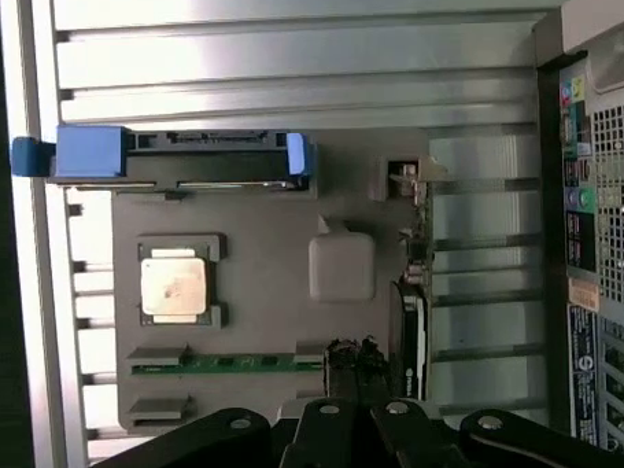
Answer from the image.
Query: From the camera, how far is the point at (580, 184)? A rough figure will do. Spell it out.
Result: Three hundred thirty-eight millimetres
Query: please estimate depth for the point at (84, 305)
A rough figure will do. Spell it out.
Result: Three hundred eighty-six millimetres
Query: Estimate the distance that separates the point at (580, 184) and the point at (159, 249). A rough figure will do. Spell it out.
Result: Two hundred seventy-seven millimetres
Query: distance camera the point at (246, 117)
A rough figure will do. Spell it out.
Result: Three hundred seventy-four millimetres
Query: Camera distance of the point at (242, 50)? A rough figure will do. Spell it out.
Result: Three hundred seventy millimetres
